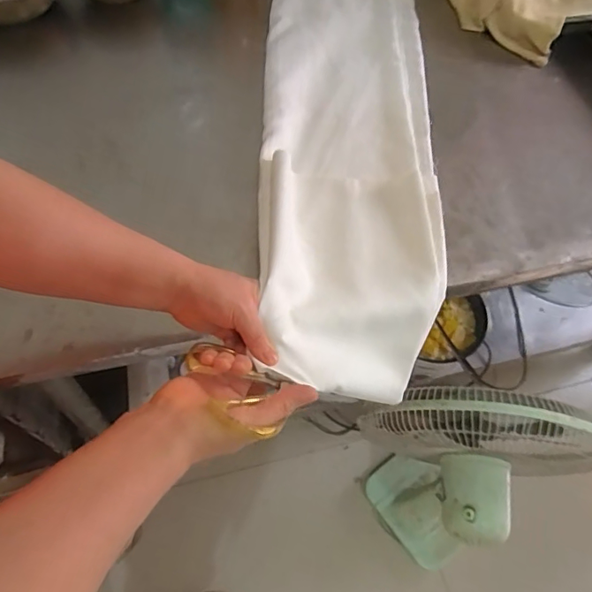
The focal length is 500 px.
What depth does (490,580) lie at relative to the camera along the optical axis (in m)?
1.147

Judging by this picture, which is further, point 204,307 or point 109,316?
point 109,316

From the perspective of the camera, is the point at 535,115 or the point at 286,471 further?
the point at 286,471

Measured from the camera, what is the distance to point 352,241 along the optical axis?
61.3 cm

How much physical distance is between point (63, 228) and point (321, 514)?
100.8cm

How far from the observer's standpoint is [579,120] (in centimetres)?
82.0

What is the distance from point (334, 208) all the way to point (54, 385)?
1.546ft

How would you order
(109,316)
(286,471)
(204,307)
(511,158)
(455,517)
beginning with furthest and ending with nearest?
(286,471)
(455,517)
(511,158)
(109,316)
(204,307)

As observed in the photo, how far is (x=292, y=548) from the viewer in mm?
1148

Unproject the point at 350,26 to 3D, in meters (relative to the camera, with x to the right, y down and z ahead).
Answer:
(0.092, -0.468, 0.854)

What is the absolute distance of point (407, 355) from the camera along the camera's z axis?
593 mm

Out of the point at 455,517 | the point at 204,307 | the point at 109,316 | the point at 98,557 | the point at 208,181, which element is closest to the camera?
the point at 98,557

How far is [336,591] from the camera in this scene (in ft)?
3.657

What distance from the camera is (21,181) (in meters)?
0.383

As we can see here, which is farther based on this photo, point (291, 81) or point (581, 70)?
point (581, 70)

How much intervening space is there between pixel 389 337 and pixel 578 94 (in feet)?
1.985

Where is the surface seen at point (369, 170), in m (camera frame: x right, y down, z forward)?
(0.100, -0.173, 0.685)

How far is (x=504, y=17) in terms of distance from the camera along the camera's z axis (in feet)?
2.818

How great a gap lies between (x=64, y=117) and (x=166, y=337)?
1.410ft

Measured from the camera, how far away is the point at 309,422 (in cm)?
129.8

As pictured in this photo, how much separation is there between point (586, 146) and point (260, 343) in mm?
626

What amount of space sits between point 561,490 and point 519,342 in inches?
14.16

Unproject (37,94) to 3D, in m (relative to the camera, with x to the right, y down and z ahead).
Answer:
(-0.421, -0.327, 0.776)
